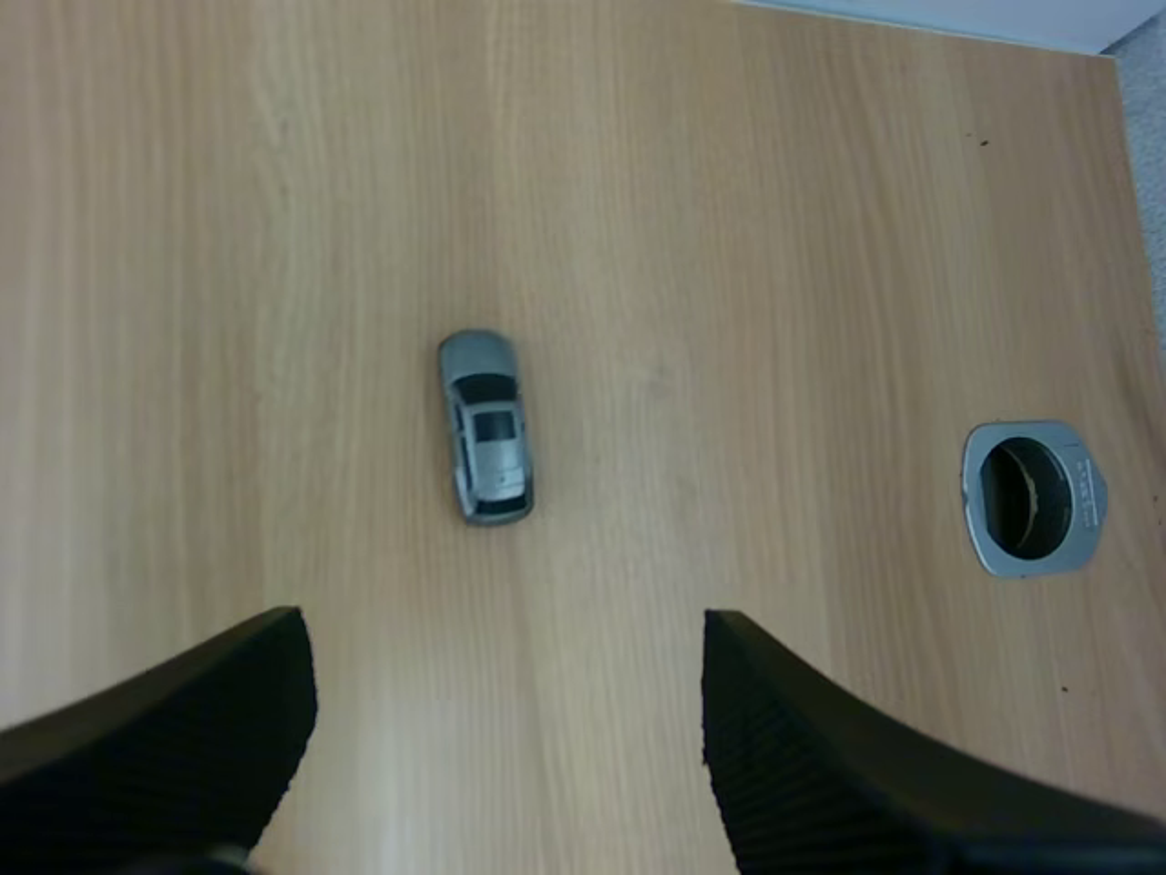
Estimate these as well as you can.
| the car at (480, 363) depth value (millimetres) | 239 |
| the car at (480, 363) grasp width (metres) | 0.024 |
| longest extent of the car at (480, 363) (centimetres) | 6.7 |
